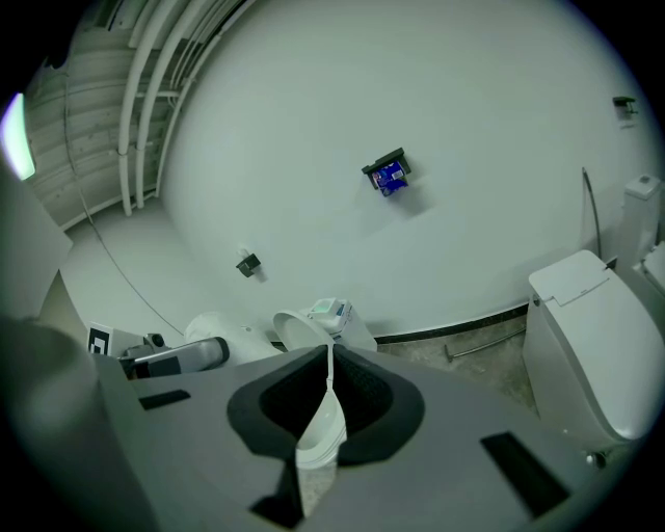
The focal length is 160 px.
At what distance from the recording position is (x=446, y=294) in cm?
76.1

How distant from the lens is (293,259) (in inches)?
40.03

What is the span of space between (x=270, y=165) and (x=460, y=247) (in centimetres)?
106.7

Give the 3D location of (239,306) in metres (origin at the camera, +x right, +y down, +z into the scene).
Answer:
(-1.105, 0.460, 1.679)

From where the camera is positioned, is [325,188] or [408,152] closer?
[408,152]

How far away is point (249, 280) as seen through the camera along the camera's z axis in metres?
1.322

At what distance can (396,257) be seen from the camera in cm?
76.9

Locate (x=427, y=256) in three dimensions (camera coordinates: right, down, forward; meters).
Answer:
(0.468, -0.055, 0.706)

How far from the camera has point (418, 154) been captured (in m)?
0.511

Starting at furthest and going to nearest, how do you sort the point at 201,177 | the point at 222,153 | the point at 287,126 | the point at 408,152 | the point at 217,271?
the point at 217,271 → the point at 201,177 → the point at 222,153 → the point at 287,126 → the point at 408,152

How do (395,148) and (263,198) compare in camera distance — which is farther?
(263,198)

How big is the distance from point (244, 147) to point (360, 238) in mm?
879

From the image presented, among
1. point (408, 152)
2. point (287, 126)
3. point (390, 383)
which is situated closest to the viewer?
point (390, 383)

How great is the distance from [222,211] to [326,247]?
0.896 m

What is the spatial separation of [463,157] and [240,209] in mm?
1284

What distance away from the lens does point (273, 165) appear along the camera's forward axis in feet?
2.428

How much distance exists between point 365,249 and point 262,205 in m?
0.682

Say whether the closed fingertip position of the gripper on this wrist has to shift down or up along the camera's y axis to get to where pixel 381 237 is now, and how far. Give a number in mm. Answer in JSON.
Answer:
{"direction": "up", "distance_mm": 200}

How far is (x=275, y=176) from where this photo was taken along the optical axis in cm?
76.8

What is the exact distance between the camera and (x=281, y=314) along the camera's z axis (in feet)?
2.000

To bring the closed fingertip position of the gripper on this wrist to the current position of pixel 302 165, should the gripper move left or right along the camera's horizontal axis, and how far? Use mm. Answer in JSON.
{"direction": "left", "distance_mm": 142}

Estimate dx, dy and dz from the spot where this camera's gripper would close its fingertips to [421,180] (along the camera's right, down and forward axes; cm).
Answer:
(37.8, -41.8, 45.2)

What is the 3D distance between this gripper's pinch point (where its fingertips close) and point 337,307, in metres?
0.539

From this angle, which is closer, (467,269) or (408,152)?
(408,152)

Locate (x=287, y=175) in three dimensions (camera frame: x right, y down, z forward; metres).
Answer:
(-0.240, -0.489, 0.746)

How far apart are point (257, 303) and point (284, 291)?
493 mm

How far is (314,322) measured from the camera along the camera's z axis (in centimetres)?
51.9
